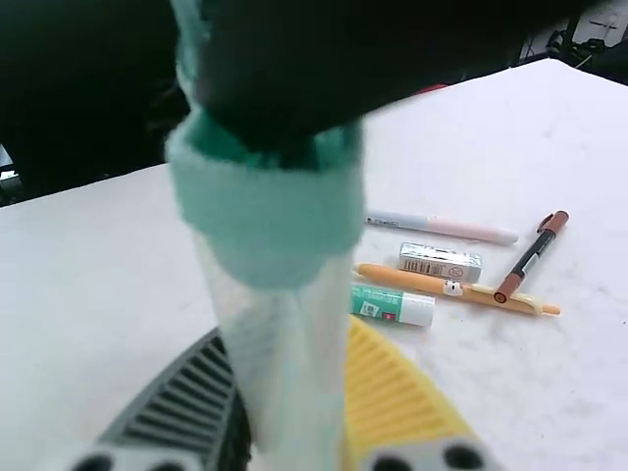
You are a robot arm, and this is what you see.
**Depth to the glue stick at (392, 305), please. Tell me briefly.**
11.6 inches or so.

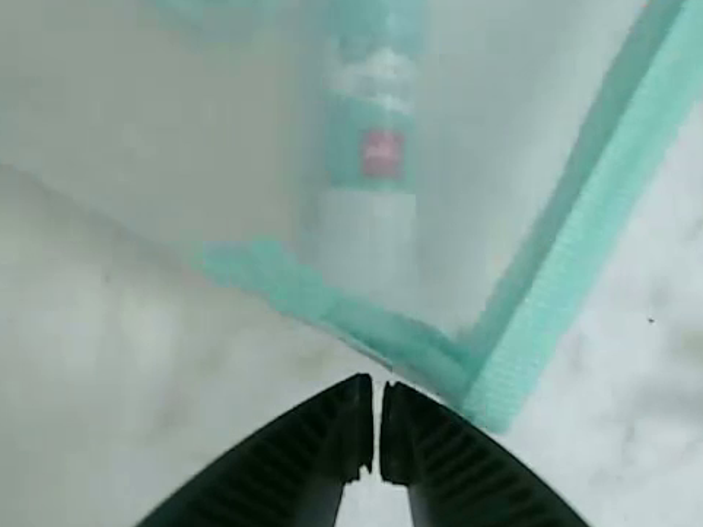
**Depth to the point at (308, 172), please. Tell me briefly.**
5.8 inches or so.

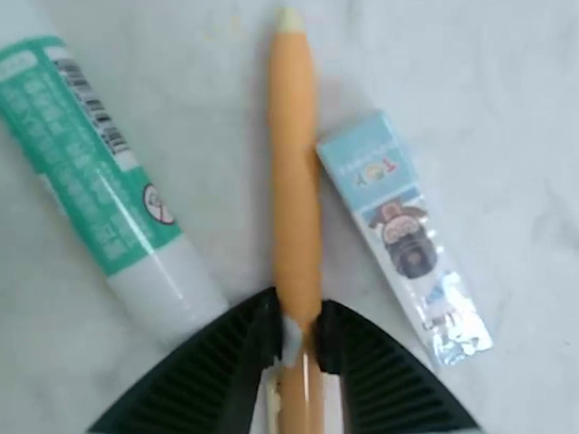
**Depth to the pen at (294, 165), please. Tell me briefly.**
4.7 inches or so.

